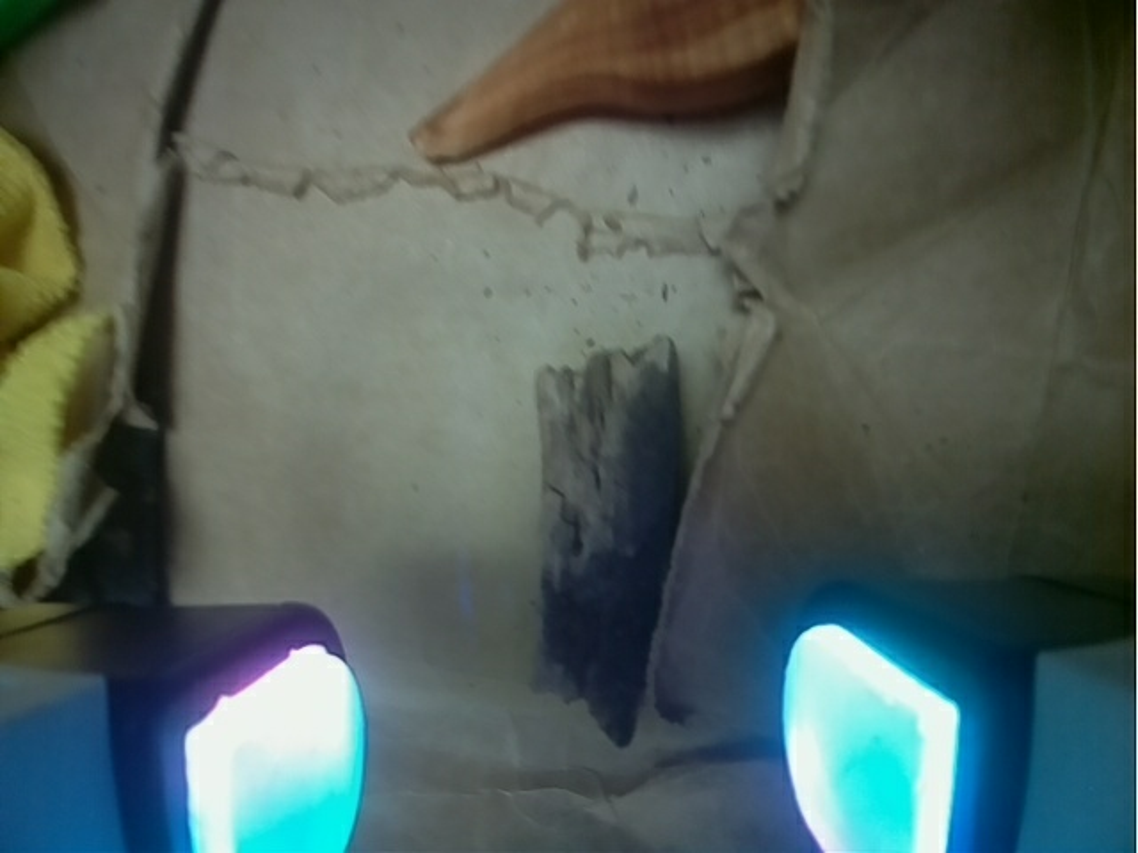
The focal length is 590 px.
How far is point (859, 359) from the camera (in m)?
0.093
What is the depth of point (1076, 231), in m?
0.081
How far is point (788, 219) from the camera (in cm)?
8.3
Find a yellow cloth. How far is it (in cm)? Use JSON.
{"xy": [36, 356], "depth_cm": 9.3}
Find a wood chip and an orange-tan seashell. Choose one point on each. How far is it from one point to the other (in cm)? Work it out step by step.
Wood chip: pixel (610, 534), depth: about 10.0 cm
Orange-tan seashell: pixel (603, 71), depth: about 8.3 cm
Offset across the image: about 6.9 cm
Depth offset = 10.0 - 8.3 = 1.7 cm
Straight-line distance = sqrt(offset across the image^2 + depth offset^2) = sqrt(6.9^2 + 1.7^2) = 7.1 cm
